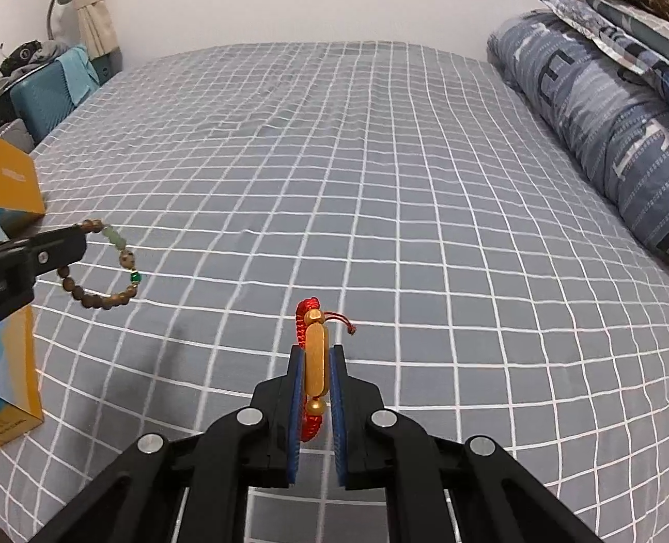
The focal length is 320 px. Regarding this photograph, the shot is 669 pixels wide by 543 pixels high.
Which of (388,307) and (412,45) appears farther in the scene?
(412,45)

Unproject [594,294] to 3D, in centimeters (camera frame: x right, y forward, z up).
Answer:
(31.0, 28.4, -2.5)

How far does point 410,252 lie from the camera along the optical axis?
0.328 m

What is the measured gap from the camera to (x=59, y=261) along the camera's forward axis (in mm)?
110

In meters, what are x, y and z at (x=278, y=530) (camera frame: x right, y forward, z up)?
(-0.035, 0.158, -0.173)

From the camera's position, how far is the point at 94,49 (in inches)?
27.98

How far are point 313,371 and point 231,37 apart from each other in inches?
47.21

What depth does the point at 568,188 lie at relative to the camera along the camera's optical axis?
46.0cm

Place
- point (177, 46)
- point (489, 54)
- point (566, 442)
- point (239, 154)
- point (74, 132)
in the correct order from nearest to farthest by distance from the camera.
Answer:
1. point (566, 442)
2. point (239, 154)
3. point (74, 132)
4. point (489, 54)
5. point (177, 46)

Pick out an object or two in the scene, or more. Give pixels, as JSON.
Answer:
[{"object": "red cord bracelet", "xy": [315, 355]}]

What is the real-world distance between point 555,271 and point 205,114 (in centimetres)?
71.3

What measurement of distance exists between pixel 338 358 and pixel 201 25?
1255 millimetres

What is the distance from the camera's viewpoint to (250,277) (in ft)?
0.981

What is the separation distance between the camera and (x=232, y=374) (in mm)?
233

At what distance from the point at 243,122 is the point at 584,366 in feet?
2.184

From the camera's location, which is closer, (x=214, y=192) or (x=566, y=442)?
(x=566, y=442)

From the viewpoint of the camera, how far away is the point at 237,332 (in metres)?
0.258

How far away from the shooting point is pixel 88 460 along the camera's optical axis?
169mm
